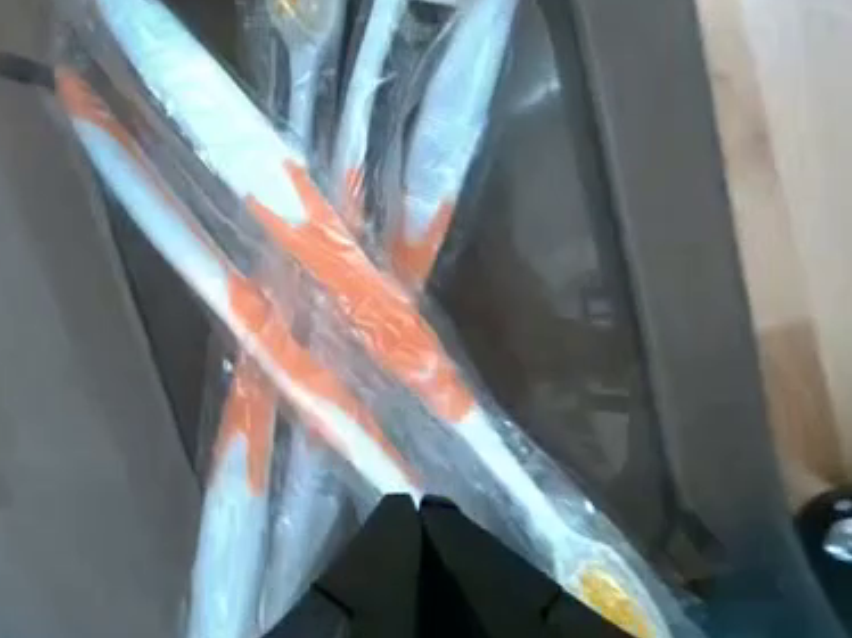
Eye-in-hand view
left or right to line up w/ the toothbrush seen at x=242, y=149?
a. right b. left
b. left
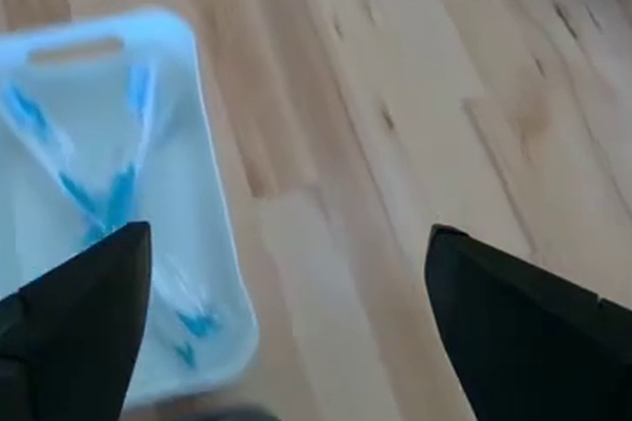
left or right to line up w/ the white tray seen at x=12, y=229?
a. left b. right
a. left
